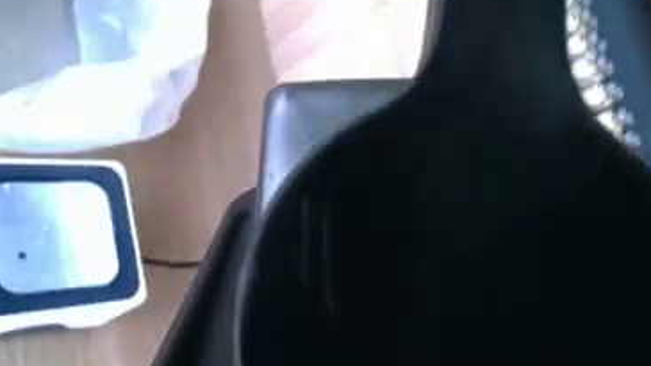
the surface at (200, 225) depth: 0.497 m.
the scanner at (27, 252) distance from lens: 0.319 m.
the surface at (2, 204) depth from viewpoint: 0.317 m.
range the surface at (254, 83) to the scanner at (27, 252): 0.348 m.
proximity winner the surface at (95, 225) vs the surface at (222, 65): The surface at (95, 225).
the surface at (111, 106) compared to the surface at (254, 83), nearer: The surface at (111, 106).
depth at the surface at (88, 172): 0.359 m.
